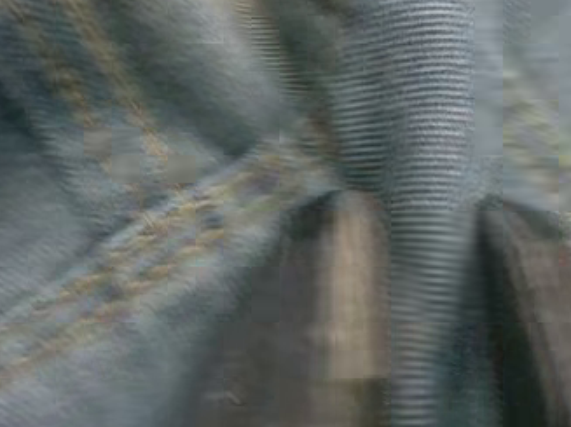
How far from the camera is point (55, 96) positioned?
0.097m

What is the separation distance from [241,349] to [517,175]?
58 mm

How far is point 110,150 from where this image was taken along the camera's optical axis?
0.099m

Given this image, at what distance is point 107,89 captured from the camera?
3.90 inches

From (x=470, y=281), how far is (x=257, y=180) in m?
0.033

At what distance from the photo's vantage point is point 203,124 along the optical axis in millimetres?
102

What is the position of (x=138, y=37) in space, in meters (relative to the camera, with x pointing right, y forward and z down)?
(-0.020, 0.098, -0.025)

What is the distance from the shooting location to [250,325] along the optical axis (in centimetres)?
6.9

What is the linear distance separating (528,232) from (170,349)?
0.046 metres

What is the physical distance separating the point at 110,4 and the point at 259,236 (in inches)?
1.48

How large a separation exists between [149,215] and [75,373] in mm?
22

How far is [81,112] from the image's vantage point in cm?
9.8

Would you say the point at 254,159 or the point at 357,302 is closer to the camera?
the point at 357,302

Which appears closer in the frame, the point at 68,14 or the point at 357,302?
the point at 357,302

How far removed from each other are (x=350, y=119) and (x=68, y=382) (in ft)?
0.162

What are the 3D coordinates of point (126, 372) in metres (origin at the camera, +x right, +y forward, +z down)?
(-0.019, 0.089, 0.019)

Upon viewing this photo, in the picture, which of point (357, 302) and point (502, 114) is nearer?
point (357, 302)

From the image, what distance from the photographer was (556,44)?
0.114 meters

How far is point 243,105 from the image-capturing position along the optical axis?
103 millimetres

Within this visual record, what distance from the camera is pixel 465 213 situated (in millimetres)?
89

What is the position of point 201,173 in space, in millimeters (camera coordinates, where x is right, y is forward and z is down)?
(-12, 101, -6)
